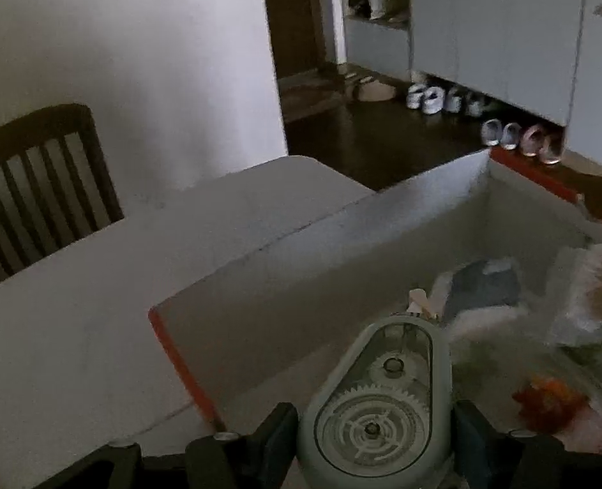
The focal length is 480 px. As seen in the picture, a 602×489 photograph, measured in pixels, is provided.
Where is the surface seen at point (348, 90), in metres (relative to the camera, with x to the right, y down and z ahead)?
(0.252, -0.885, 2.650)

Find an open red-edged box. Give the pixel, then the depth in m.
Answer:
(316, 231), 0.300 m

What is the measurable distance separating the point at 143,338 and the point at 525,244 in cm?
32.8

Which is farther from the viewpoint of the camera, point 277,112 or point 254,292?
point 277,112

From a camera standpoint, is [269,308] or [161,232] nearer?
[269,308]

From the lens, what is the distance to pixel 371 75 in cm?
271.0

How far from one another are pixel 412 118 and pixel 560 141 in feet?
2.617

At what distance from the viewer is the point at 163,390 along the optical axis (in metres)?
0.348

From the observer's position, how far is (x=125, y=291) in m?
0.447

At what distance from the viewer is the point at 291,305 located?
0.319 meters

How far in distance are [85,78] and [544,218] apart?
3.435 feet

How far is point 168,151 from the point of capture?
122.1cm

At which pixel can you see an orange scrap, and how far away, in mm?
(549, 400), 256 mm

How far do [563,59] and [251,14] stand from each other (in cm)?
128.1

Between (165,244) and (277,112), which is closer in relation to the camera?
(165,244)

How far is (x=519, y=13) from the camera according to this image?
171.0 centimetres

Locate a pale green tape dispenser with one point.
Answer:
[376,429]

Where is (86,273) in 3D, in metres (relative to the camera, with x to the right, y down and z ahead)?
(-0.232, 0.025, 0.479)

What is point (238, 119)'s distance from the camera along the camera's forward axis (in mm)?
1287

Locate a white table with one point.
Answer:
[29, 320]

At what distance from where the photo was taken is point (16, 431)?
0.333 m
